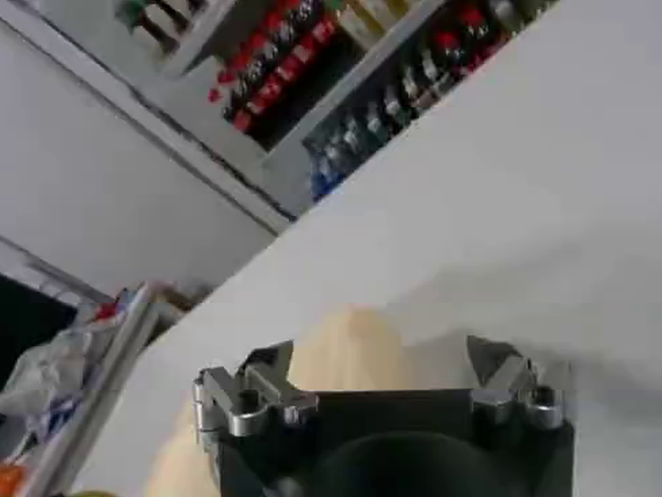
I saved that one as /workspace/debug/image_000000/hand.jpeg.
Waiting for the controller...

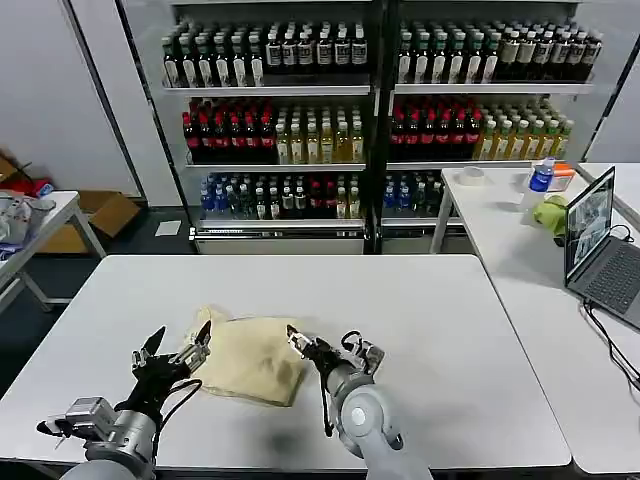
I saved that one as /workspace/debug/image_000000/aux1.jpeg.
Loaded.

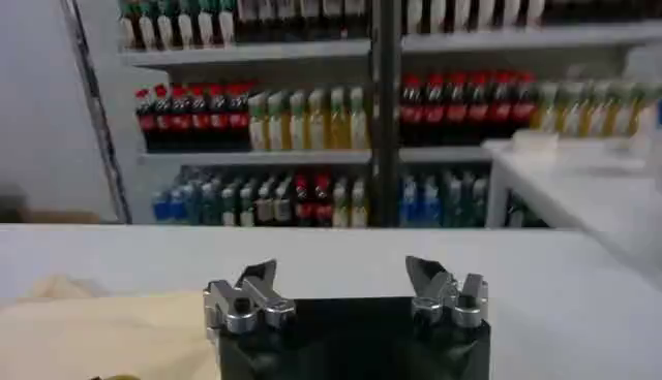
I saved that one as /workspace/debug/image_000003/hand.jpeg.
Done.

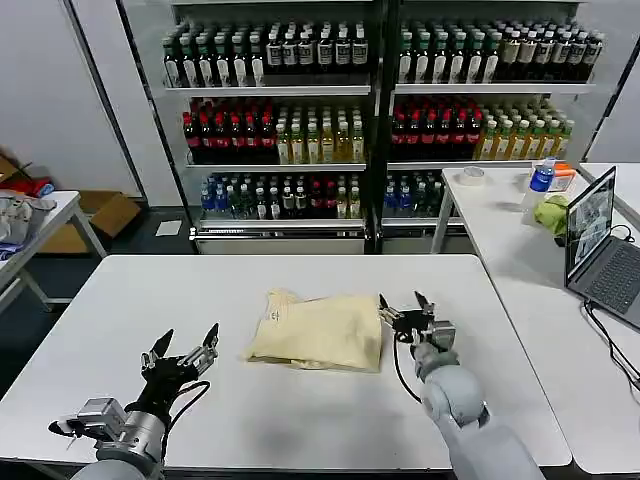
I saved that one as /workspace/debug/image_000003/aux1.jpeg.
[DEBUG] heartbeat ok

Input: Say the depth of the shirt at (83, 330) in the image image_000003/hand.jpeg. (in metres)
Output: 0.31 m
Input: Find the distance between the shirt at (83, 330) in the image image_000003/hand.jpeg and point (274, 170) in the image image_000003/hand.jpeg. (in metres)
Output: 1.19 m
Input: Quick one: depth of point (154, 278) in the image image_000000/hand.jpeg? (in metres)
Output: 2.76 m
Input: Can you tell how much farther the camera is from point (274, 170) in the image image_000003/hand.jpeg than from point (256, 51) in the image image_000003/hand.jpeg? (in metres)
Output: 0.34 m
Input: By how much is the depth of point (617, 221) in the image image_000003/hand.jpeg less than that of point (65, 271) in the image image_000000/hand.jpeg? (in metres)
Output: 2.36 m
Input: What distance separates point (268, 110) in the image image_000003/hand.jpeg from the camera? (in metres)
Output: 1.23 m
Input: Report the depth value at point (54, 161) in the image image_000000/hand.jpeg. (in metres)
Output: 2.32 m
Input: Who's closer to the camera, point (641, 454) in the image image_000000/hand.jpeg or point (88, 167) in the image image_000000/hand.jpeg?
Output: point (641, 454) in the image image_000000/hand.jpeg
